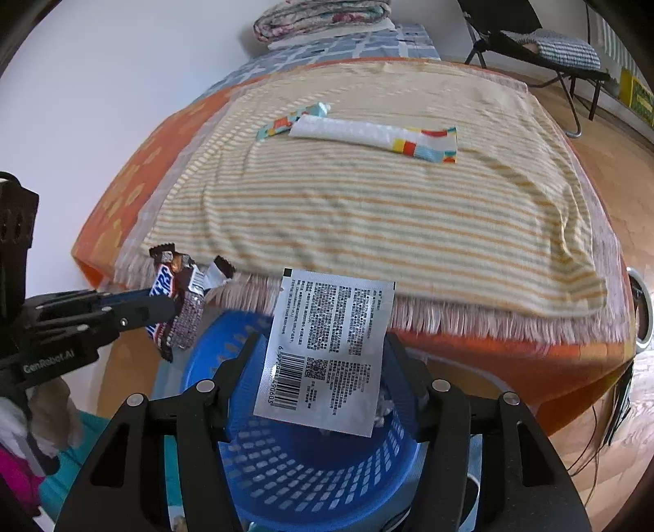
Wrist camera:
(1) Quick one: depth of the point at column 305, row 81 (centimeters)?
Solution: ~38 cm.
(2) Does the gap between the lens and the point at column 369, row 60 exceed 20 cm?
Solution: Yep.
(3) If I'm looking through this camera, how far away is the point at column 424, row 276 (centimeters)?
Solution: ~17 cm.
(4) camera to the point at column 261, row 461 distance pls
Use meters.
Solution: ~0.26 m.
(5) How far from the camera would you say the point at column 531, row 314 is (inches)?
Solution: ~5 in.
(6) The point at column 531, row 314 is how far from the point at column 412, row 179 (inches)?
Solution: ~6 in.
